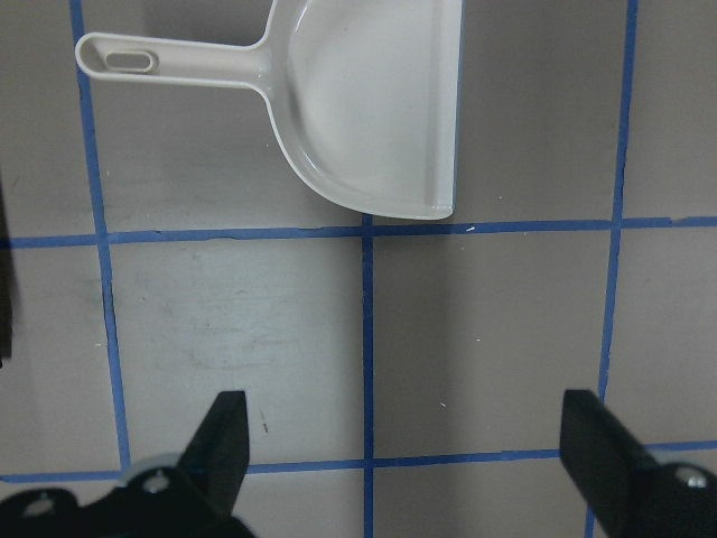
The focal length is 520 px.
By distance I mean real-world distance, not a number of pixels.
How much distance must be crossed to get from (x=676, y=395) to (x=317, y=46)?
0.488 metres

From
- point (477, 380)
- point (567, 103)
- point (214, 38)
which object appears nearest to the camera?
point (214, 38)

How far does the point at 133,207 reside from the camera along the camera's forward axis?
461 millimetres

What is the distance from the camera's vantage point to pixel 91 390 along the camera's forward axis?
1.606 feet

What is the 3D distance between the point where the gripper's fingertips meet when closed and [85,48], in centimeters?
33.1

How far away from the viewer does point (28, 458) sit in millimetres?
498

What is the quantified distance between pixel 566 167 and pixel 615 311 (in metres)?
0.151

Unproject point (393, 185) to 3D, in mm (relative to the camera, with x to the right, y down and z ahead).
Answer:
(23, -74, 470)

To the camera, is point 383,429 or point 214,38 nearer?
point 214,38

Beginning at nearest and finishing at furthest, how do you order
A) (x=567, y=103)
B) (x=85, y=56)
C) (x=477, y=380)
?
(x=85, y=56), (x=567, y=103), (x=477, y=380)

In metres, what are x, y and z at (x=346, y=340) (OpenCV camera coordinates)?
(-0.020, 0.069, 0.499)

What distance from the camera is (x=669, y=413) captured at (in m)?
0.539

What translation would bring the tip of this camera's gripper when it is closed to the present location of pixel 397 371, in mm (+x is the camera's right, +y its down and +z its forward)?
(17, 62, 349)

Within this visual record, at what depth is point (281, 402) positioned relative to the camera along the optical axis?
50.6 centimetres

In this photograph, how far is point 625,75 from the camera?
1.544ft

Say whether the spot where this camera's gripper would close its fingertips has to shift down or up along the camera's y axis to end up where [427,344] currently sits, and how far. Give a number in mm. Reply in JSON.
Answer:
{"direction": "down", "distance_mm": 35}

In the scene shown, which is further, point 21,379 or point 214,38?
point 21,379

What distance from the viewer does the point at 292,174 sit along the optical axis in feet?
1.530

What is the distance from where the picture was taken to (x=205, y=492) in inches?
4.09

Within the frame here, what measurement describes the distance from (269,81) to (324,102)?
0.183ft

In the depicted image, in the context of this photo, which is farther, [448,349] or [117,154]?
[448,349]

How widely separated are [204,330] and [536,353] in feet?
1.048

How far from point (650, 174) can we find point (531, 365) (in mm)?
213

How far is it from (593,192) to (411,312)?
0.203 m

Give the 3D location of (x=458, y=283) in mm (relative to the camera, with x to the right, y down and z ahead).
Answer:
(86, 14, 496)

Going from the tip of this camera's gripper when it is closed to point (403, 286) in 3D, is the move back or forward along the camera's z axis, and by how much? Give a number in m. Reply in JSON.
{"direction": "forward", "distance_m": 0.334}

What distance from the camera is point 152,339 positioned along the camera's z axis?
1.589ft
